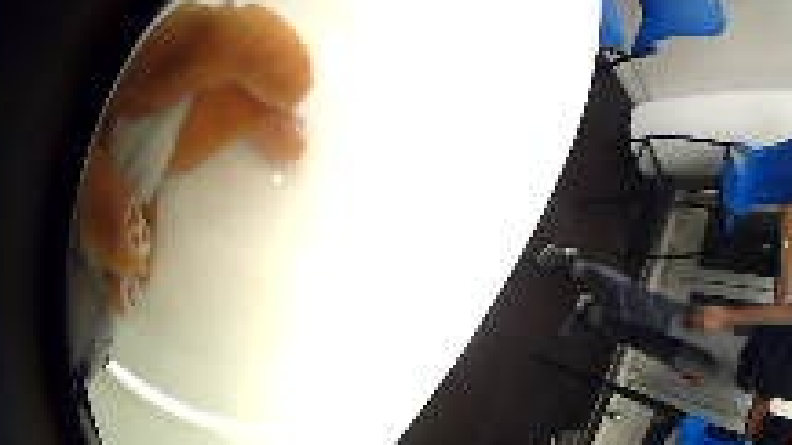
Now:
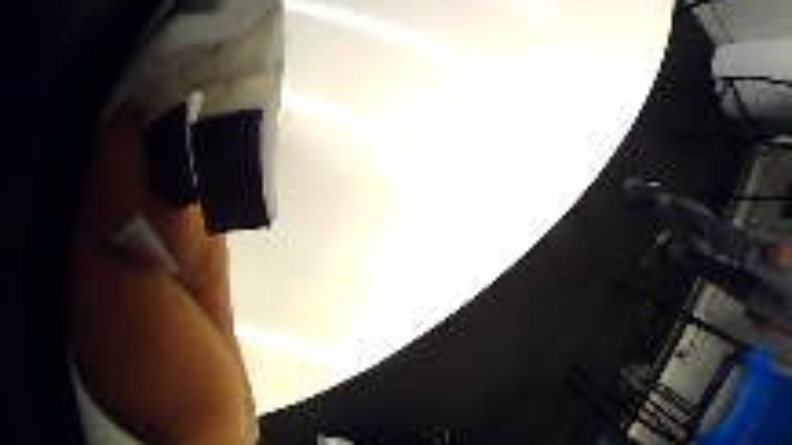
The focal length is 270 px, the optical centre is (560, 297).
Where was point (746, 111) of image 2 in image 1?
[661, 169]
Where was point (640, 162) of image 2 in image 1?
[553, 235]
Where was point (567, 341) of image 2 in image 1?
[487, 425]
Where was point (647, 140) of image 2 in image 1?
[560, 207]
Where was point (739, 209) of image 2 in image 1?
[654, 269]
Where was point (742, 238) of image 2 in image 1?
[662, 303]
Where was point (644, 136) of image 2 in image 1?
[557, 208]
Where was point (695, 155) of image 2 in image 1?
[609, 217]
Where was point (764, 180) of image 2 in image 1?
[678, 238]
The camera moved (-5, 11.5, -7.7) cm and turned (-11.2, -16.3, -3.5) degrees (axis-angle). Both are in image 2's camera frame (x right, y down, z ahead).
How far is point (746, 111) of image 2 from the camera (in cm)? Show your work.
Match in image 1: (661, 169)
Lens distortion: too large to triangulate
Depth: about 128.4 cm
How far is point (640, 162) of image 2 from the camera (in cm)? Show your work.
Match in image 1: (553, 235)
Lens distortion: too large to triangulate
Depth: about 126.2 cm
